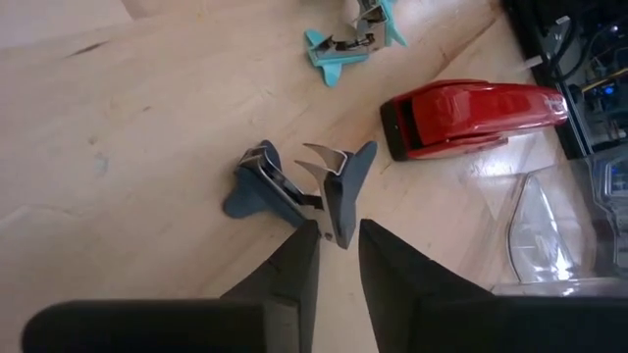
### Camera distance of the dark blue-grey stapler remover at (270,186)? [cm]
12.2

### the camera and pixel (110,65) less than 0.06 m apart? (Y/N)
N

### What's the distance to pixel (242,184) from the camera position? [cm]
12.4

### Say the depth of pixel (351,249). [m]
0.159

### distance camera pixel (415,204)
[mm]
202

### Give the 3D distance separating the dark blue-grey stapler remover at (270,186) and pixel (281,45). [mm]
77

